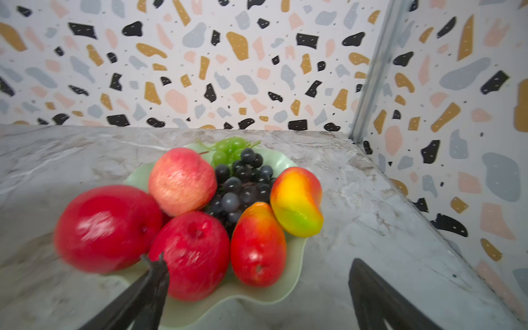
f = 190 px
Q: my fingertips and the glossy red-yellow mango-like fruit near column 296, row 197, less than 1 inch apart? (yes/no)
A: No
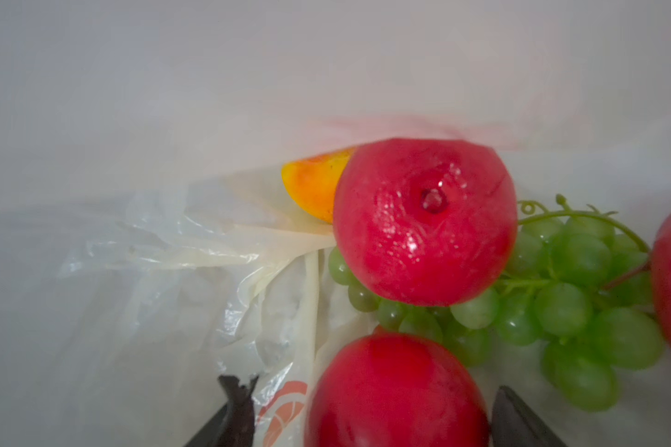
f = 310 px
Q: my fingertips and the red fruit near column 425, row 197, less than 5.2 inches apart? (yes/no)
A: Yes
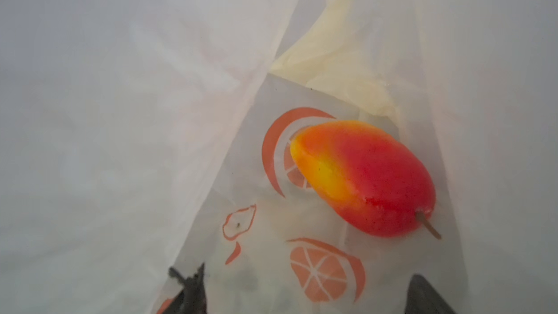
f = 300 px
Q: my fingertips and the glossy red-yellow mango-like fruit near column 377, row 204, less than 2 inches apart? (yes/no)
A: No
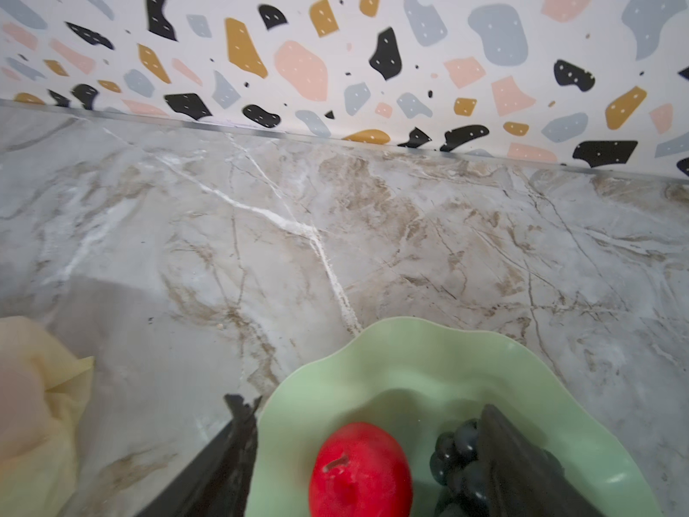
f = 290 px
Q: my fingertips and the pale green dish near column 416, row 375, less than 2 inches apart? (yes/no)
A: No
